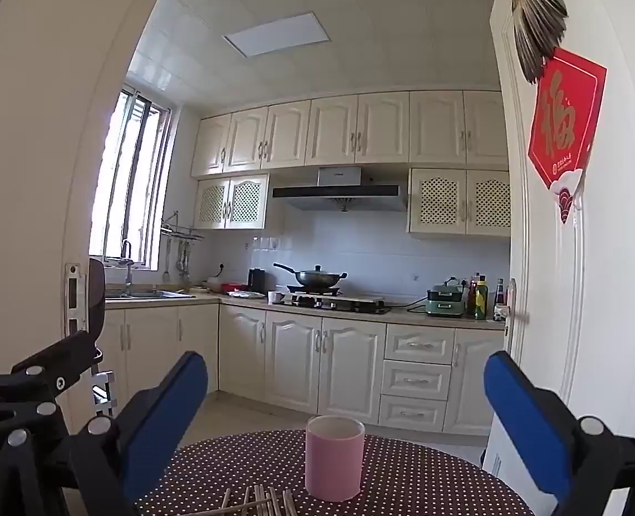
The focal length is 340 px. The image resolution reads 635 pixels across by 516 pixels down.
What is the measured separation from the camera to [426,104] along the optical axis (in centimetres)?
207.5

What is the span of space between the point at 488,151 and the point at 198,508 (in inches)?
88.46

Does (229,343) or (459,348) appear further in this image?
(229,343)

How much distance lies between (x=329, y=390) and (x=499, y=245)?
1505 mm

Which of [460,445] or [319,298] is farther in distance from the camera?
[319,298]

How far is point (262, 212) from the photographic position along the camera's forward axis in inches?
101.78

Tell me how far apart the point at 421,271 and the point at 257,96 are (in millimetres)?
1813

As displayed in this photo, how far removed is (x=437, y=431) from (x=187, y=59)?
2831 mm

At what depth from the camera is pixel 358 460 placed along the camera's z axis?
1.302 ft

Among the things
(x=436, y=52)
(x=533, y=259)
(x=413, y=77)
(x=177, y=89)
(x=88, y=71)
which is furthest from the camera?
(x=177, y=89)

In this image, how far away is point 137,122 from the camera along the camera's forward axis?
2.27 metres

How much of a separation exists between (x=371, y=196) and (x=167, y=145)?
67.50 inches

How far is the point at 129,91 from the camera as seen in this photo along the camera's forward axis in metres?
2.11

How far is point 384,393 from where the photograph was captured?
191.5 centimetres

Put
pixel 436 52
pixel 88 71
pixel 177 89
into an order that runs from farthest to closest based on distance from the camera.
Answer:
1. pixel 177 89
2. pixel 436 52
3. pixel 88 71

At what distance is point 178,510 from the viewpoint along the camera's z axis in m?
0.32

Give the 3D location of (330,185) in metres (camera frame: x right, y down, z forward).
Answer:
(0.084, -0.491, 2.306)

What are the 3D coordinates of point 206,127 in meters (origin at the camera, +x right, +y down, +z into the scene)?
(-0.979, -1.130, 2.746)

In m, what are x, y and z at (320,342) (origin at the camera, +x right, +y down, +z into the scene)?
(0.014, 0.516, 2.078)

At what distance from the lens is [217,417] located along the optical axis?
1.99 meters

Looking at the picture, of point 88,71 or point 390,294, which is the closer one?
point 88,71

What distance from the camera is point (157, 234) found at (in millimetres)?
2466

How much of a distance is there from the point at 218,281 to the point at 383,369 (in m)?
1.67
